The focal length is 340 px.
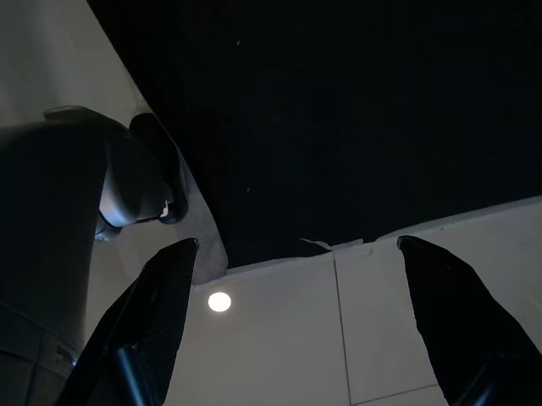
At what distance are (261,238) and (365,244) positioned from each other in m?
0.206

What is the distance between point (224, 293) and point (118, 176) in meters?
0.462

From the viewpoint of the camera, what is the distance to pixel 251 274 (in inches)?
25.99

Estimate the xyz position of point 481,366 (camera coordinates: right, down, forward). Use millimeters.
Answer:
(43, 34, 69)

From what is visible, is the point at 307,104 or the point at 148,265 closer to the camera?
the point at 148,265

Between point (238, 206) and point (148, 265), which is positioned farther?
point (238, 206)

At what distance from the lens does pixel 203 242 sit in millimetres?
628

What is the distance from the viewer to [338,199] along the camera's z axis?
0.637 meters

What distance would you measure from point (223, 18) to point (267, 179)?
0.268 m

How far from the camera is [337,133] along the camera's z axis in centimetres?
59.5

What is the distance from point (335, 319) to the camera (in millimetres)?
709

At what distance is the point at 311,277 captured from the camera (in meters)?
0.677

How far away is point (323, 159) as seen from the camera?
608 millimetres

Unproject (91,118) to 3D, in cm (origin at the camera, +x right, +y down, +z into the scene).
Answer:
(-12.5, -5.6, 23.7)

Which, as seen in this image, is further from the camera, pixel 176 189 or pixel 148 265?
pixel 176 189

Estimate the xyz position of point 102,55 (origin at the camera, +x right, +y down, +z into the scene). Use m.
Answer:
(-0.266, -0.226, 0.535)

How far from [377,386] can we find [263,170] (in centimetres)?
56.8

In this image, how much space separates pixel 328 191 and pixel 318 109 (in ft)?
0.491

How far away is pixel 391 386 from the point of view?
77.5 centimetres

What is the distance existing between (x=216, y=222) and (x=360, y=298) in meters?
0.336

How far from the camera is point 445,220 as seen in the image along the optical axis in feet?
2.223
